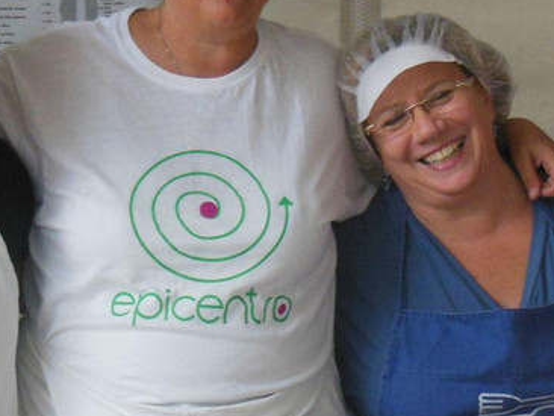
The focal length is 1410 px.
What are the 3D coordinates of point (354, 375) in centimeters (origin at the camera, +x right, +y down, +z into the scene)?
(13, 28, 234)

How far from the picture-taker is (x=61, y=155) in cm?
216

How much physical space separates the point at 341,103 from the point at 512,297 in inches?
16.9

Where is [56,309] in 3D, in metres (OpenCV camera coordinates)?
(-0.34, 0.15, 2.16)

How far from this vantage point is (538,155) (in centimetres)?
239

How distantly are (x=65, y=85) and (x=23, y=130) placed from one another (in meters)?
0.10

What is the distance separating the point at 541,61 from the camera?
326cm

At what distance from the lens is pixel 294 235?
2.17 metres

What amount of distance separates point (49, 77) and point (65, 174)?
0.16 m

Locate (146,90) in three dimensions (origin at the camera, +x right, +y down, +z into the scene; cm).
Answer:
(-20, -18, 219)

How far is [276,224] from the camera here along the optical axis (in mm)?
2166

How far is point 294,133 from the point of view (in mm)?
2236

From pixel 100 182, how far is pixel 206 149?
6.6 inches

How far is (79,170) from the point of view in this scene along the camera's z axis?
2147 mm

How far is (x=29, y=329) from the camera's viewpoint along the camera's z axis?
2.24m

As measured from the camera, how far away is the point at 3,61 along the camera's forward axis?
226 centimetres

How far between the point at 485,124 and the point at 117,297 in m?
0.68

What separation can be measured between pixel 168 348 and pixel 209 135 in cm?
33
